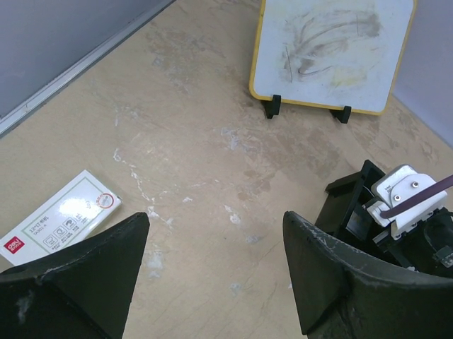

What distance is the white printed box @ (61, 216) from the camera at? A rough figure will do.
About 286 mm.

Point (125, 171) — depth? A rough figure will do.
Somewhere near 356 mm.

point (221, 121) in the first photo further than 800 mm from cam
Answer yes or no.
No

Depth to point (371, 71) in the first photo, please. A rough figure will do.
Its depth is about 491 mm.

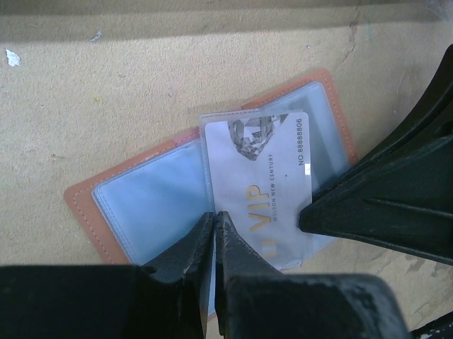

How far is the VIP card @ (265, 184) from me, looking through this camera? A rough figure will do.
The camera is 154 mm from the VIP card @ (265, 184).

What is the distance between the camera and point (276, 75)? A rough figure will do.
I'd say 161 mm.

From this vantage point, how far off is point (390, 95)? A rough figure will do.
Approximately 188 mm.

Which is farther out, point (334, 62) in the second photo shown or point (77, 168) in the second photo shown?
Point (334, 62) in the second photo shown is the more distant one.

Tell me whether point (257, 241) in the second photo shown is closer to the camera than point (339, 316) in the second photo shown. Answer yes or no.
No

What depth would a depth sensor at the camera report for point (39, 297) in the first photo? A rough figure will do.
Approximately 62 mm.

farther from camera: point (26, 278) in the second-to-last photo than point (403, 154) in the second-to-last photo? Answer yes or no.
No

